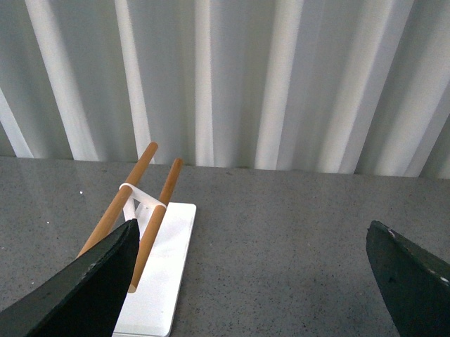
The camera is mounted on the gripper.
[INFO] left/right shift for the white tray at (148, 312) (centimetres; use signs: + is right): -10.8
[INFO] Vertical TCP aim correction toward the white tray (wrist cam): down
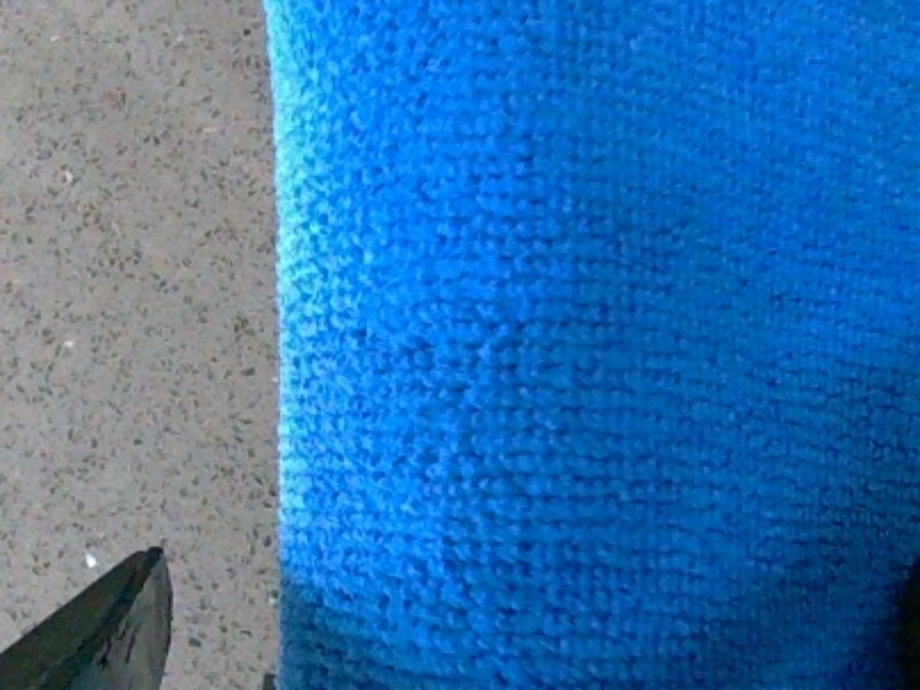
[INFO] left/right shift for the blue towel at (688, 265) (centimetres; use signs: + is right): 1.6
[INFO] Vertical TCP aim correction toward the blue towel (wrist cam): up
